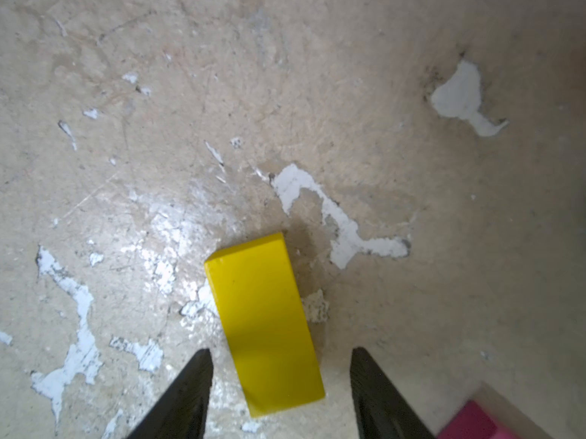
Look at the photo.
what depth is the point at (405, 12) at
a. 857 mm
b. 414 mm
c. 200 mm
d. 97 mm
d
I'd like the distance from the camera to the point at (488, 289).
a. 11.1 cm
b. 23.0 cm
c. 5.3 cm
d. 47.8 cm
a
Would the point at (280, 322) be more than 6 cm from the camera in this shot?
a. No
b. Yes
b
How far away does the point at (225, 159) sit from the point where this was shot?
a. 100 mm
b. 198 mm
a
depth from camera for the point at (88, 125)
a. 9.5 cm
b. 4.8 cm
a
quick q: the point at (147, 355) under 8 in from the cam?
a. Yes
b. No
a
